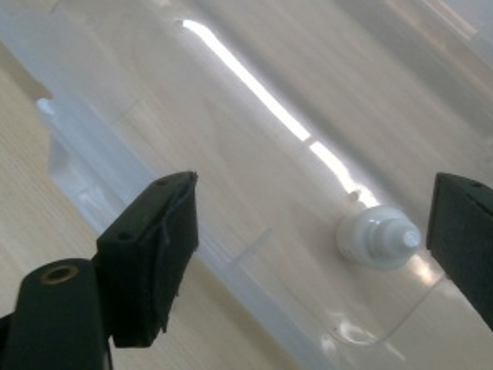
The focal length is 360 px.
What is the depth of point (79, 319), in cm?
5.5
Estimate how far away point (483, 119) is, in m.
0.232
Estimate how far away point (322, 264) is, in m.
0.217
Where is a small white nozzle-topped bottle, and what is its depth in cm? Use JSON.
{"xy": [377, 239], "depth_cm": 21.9}
